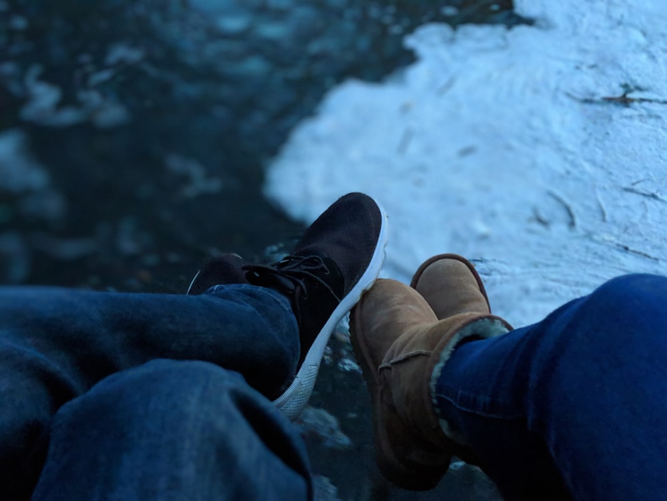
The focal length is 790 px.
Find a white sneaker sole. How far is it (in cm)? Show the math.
Position in the image: (317, 349)
Edges: (285, 415), (385, 214)
Size in pixels = sqrt((385 - 285)^2 + (415 - 214)^2) = 225 px
Actual size ≈ 25.5 cm
Distance = focal length * actual size / size in pixels = 790 * 25.5 / 225 = 89.5 cm
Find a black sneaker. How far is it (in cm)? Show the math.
Position in the image: (325, 281)
Edges: (279, 407), (359, 193)
Size in pixels = sqrt((359 - 279)^2 + (407 - 193)^2) = 228 px
Actual size ≈ 27.6 cm
Distance = focal length * actual size / size in pixels = 790 * 27.6 / 228 = 95.6 cm
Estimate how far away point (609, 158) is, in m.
1.07
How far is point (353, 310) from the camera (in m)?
0.99
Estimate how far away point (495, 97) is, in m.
1.15
